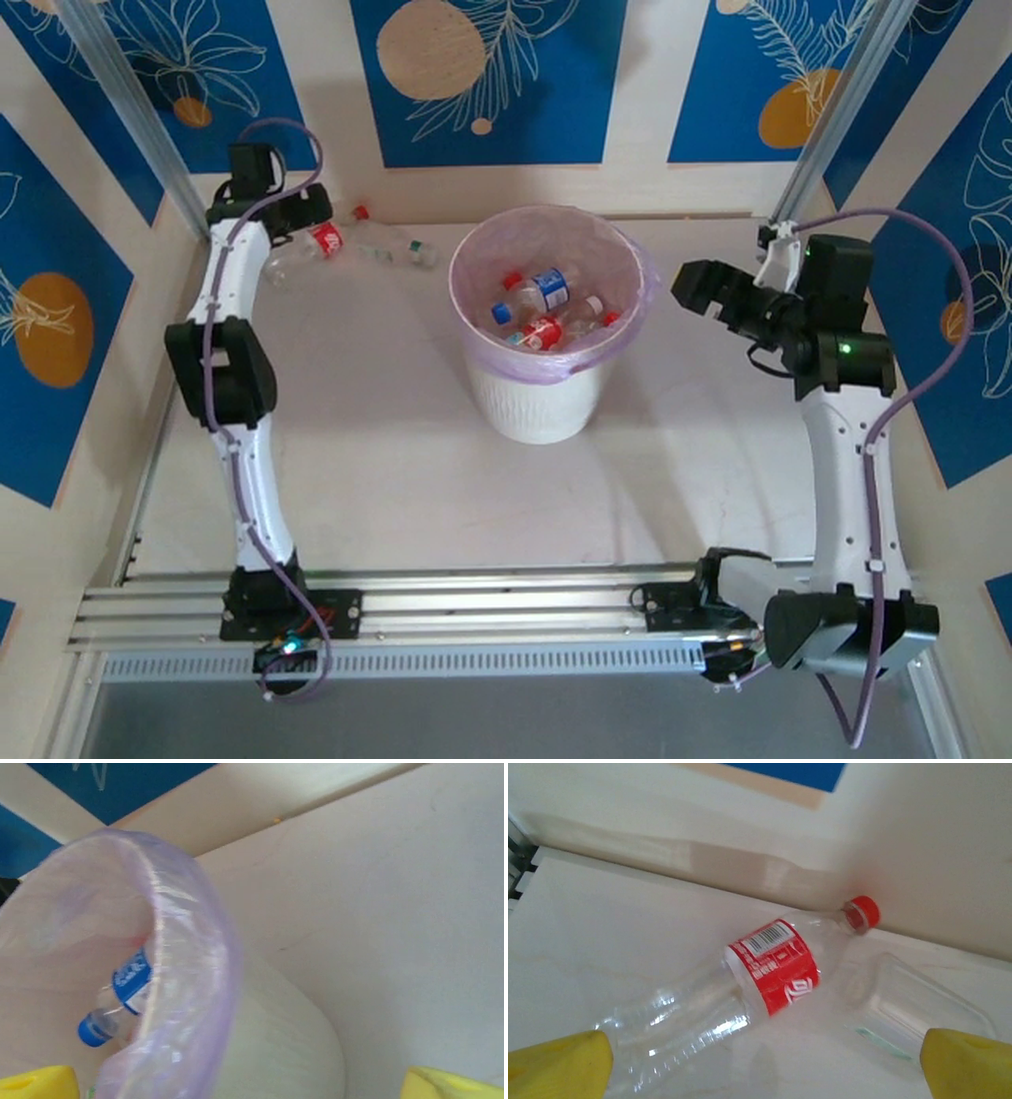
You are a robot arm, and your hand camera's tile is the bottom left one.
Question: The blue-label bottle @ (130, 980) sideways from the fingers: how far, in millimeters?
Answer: Left: 86 millimeters.

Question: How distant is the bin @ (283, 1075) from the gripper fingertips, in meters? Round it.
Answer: 0.18 meters.

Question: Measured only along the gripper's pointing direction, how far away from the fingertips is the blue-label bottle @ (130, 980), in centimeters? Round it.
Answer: 18 centimeters.

